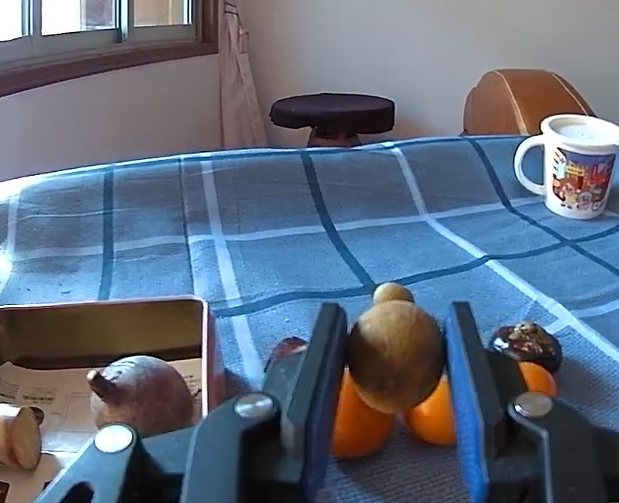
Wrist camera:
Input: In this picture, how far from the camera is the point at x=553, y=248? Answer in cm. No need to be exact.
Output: Depth: 40 cm.
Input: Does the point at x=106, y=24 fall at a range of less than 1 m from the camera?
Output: No
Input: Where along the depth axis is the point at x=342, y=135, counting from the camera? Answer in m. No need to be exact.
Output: Roughly 2.12 m.
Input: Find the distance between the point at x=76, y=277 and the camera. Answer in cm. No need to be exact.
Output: About 37 cm.
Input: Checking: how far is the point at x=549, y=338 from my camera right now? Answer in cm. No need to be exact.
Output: The depth is 24 cm.
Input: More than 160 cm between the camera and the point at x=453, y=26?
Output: Yes
